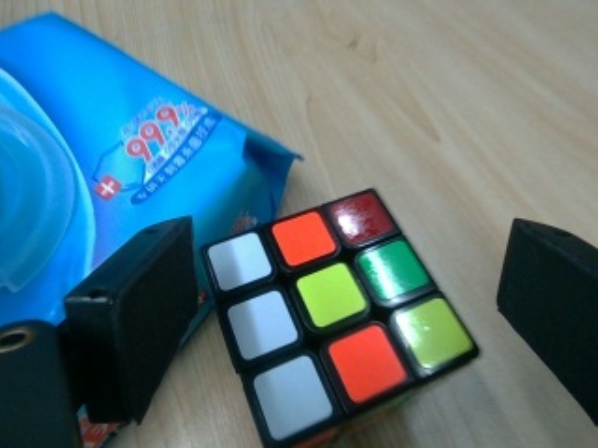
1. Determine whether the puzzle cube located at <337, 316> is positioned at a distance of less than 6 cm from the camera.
no
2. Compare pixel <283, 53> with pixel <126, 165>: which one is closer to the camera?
pixel <126, 165>
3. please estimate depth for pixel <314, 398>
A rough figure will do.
about 9 cm
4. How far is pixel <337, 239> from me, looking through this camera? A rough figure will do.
about 11 cm
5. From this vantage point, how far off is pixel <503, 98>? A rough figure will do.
about 23 cm
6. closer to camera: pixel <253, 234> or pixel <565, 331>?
pixel <565, 331>
